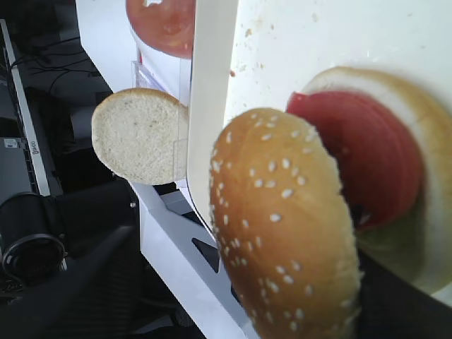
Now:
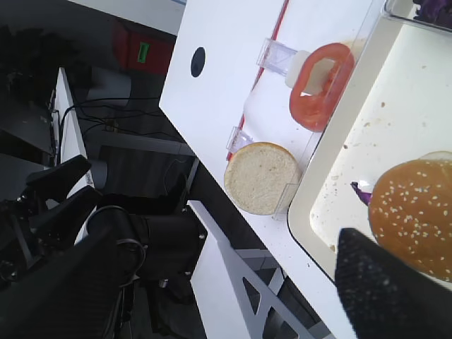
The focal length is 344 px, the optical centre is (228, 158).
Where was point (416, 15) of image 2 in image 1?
out of view
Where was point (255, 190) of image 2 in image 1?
[142, 156]
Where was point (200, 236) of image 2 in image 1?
[132, 205]
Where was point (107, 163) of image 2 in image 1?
hidden
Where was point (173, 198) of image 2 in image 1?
hidden
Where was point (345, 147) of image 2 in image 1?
[232, 74]
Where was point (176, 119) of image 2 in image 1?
[96, 60]
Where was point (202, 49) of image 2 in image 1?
out of view
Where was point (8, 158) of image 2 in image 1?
out of view
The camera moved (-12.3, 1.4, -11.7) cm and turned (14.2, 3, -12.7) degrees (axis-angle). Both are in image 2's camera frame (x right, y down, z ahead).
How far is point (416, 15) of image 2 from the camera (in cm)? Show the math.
Match in image 1: out of view, so can't triangulate
Estimated depth ≈ 27.9 cm
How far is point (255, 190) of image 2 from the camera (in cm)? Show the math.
Match in image 1: (142, 156)
Lens distortion: small
Corrected for the turn = (142, 156) rotated by (-14.2, -3, 12.7) degrees = (113, 221)
Shift in x = 113 − 255 = -142 px
Pixels from centre = 113 − 228 = -115 px
Depth = (focal length × move right − pixels from centre × move ahead) / shift = (344 × (-12.3) − (-115) × (-11.7)) / (-142) = (-4231.2 − 1345.5) / (-142) = -5576.7 / (-142) = 39.3 cm
